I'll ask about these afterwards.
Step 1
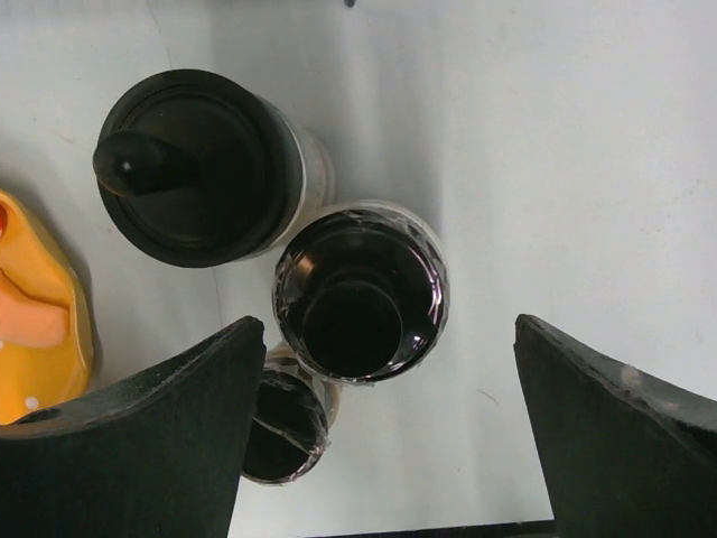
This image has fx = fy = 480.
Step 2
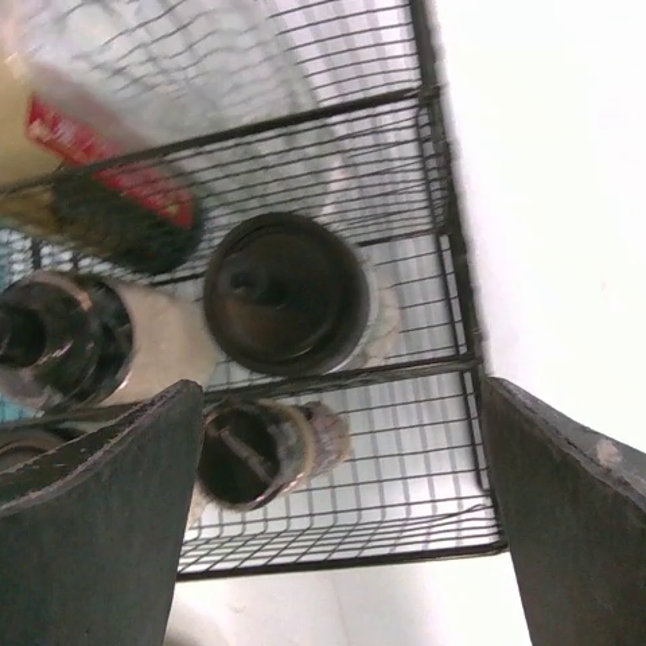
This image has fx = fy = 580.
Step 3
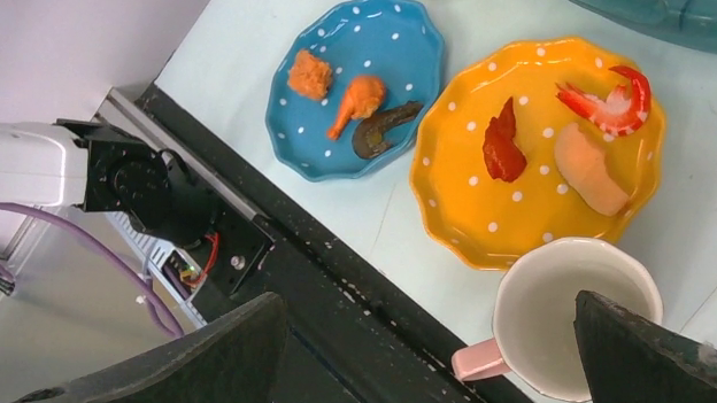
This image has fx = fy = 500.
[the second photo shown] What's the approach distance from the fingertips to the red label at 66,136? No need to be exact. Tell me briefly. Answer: 11 centimeters forward.
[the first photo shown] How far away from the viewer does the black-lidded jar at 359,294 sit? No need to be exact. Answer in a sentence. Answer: That's 12 centimeters.
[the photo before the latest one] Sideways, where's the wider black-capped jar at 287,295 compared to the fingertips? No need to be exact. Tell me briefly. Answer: 2 centimeters to the left, more or less.
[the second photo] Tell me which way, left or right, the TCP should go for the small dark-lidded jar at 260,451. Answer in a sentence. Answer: That's left.
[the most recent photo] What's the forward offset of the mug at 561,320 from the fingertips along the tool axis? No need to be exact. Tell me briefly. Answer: 7 centimeters forward.
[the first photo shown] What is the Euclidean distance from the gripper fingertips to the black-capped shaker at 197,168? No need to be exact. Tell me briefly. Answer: Approximately 7 centimeters.
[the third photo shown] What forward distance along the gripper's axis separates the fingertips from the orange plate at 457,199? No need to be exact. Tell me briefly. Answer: Around 21 centimeters to go.
